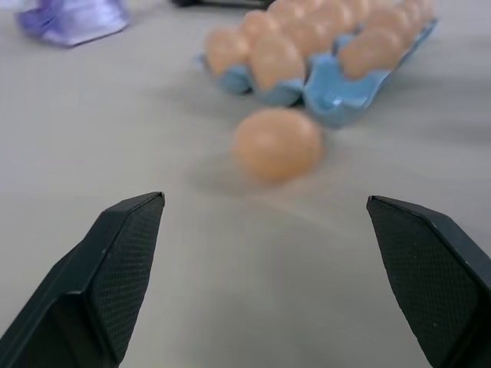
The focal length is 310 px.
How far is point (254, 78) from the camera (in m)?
0.235
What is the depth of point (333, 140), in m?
0.217
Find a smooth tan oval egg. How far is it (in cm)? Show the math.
Pixel: (227, 49)
Endpoints: (206, 56), (245, 39)
Span in the image = √((245 - 206)² + (56 - 39)²) = 43 px
Actual span ≈ 3.6 cm
Depth = focal length · actual span / span in the image = 310 · 3.6 / 43 = 26.0 cm
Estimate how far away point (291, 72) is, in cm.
22.5
